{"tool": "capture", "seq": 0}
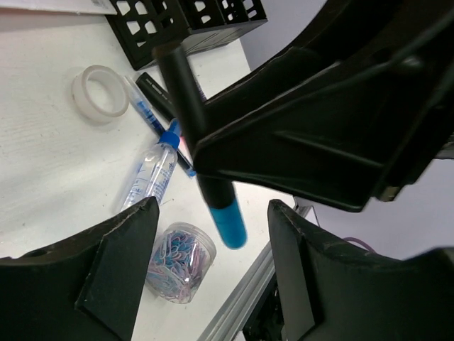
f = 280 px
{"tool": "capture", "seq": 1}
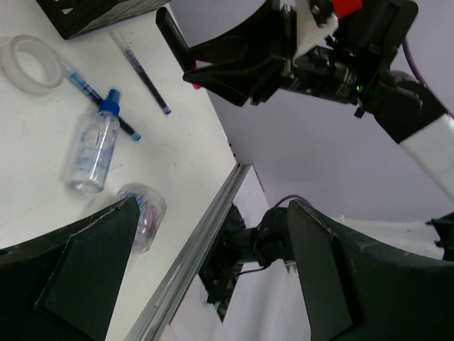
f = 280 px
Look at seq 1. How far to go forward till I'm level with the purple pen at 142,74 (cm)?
30.0

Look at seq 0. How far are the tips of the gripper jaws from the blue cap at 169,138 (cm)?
17.4

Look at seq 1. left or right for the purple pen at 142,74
left

